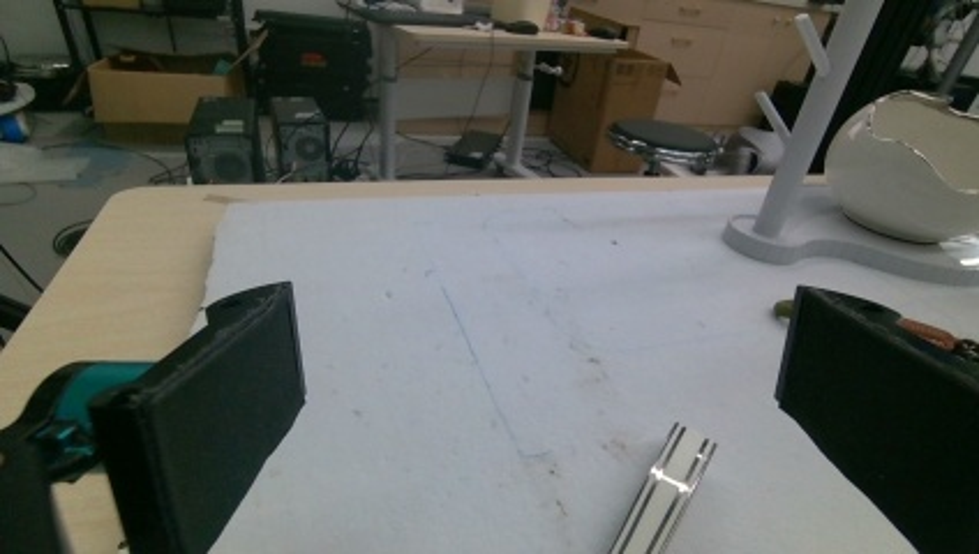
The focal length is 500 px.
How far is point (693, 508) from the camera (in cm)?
19.5
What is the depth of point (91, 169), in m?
1.91
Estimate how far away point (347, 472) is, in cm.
19.2
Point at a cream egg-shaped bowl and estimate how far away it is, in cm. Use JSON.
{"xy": [901, 155], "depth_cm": 37.3}
